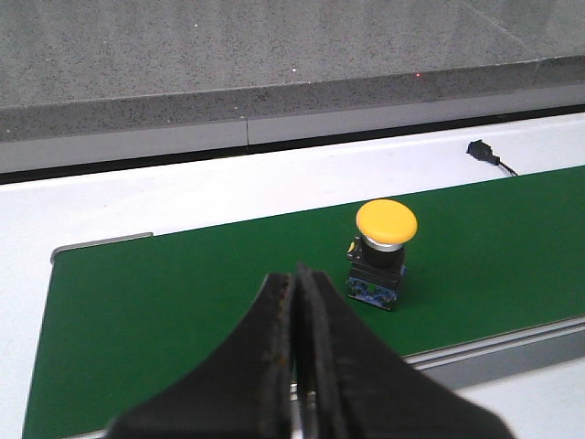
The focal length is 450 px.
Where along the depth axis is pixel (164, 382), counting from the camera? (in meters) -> Looks like 0.283 meters.
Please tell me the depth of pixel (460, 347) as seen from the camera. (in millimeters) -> Looks like 306 millimeters.
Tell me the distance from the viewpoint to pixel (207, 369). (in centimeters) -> Somewhere near 7.1 centimeters.
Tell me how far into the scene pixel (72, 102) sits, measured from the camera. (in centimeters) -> It's 47.4 centimeters away.
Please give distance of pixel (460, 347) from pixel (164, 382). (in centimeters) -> Roughly 19.6 centimeters in a straight line.
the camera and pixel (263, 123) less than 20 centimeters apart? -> no
